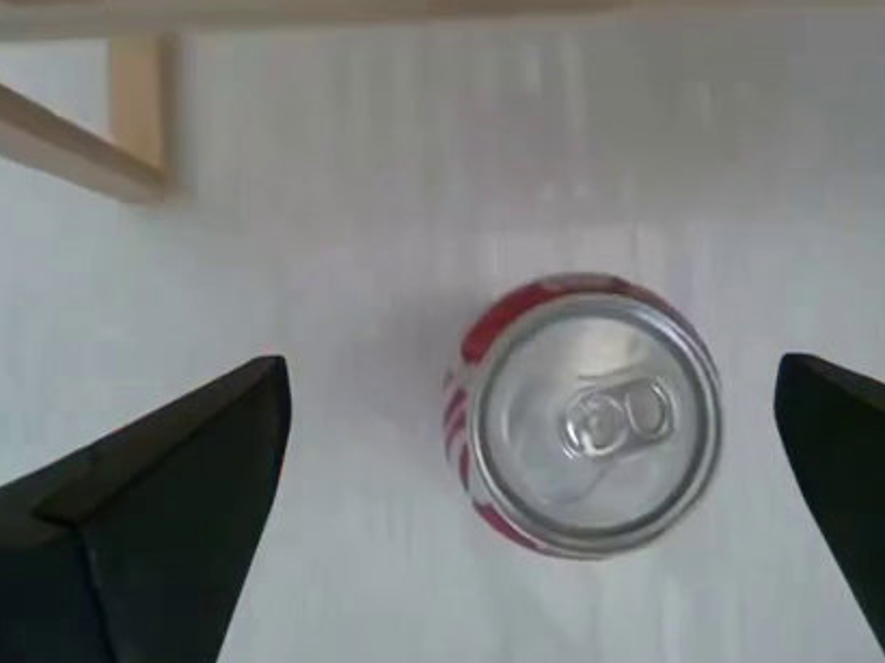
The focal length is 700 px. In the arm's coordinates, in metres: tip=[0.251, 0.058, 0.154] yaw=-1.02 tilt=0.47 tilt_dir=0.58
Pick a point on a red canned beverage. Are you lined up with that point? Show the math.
Red canned beverage: at (583, 381)
Spot straight below the gripper: (525, 387)
Offset right in the picture ≈ 0.011 m
Offset up in the picture ≈ 0.001 m
Picture right, in the arm's axes = (cos(yaw), sin(yaw)) = (cos(-1.02), sin(-1.02)) = (0.523, -0.852)
Picture up, in the arm's axes = (-sin(yaw), cos(yaw)) = (0.852, 0.523)
Move = offset right × picture right + offset up × picture up = 0.011 × (0.523, -0.852) + 0.001 × (0.852, 0.523) = (0.007, -0.009) m
Target = tip + move = (0.251, 0.058) + (0.007, -0.009) = (0.258, 0.049) m
Length of the move = √(0.007² + (-0.009)²) = 0.011 m
Lined up (within 0.02 m)? 0.011 < 0.02, so yes
